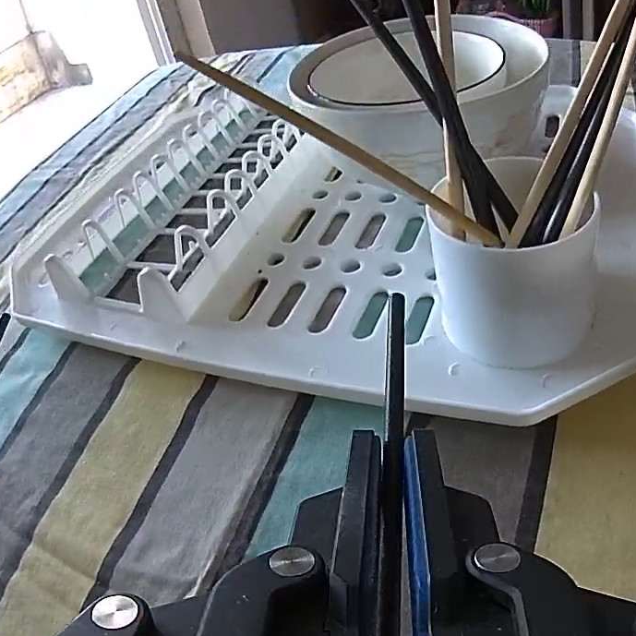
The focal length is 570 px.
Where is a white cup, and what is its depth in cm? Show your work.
Position in the image: (515, 308)
Edge pixels: (438, 294), (595, 278)
Apparent span = √((595 - 438)² + (294 - 278)²) = 158 px
True span ≈ 6.2 cm
Depth = focal length × true span / apparent span = 570 × 6.2 / 158 = 22.4 cm
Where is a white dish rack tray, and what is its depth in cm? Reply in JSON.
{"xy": [228, 246], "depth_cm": 31.1}
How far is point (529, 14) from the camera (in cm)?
109.8
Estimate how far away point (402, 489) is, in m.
0.11
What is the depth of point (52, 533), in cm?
20.9
